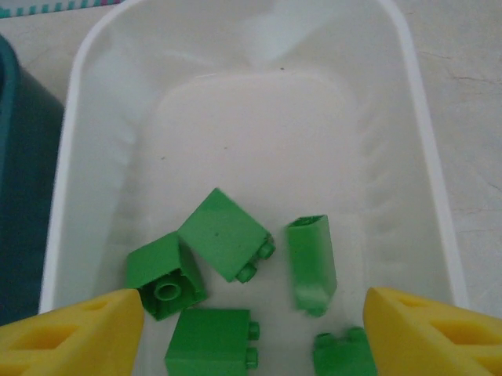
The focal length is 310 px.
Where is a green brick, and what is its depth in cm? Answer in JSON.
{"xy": [218, 231], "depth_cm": 15.5}
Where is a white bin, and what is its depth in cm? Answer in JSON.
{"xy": [283, 103], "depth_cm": 20.2}
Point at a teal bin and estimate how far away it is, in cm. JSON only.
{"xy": [30, 111], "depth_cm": 16.9}
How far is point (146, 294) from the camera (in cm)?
16.4
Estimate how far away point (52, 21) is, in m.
0.258
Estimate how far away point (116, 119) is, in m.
0.178
